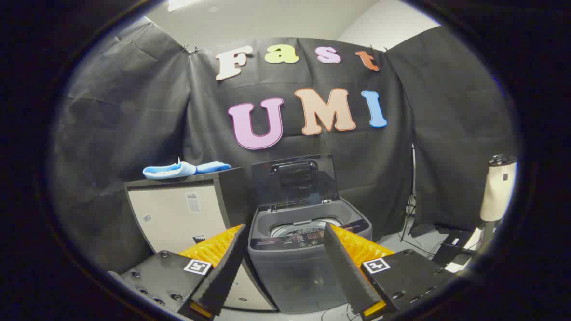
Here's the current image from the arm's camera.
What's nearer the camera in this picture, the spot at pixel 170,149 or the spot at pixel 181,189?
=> spot at pixel 181,189
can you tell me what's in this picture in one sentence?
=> a two-fingered gripper with yellow parts is facing a top-loading washing machine, with black fabric behind it that has colourful letters spelling "fast umi" and a pair of blue and white slippers on a cabinet to the left.
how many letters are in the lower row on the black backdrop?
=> there are three letters in the lower row.
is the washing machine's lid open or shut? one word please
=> open
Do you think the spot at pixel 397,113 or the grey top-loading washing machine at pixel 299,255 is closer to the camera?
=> grey top-loading washing machine at pixel 299,255
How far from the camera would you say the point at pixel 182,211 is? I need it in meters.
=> 0.329
